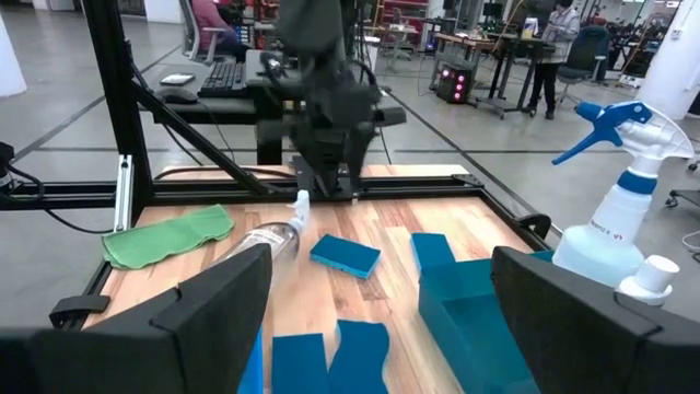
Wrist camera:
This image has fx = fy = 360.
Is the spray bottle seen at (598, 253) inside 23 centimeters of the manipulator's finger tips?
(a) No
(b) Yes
(a) No
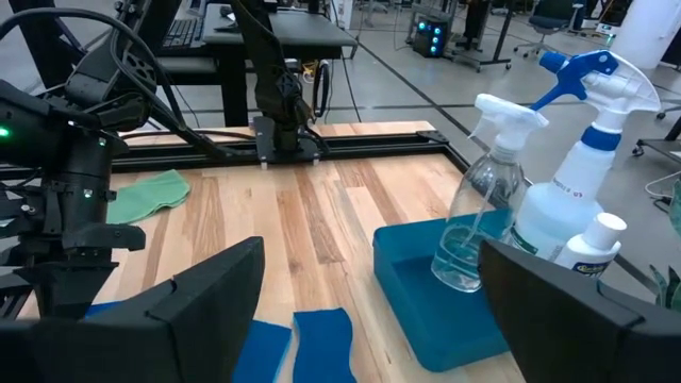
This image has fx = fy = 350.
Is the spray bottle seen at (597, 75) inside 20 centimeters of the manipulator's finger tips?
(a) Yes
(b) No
(b) No
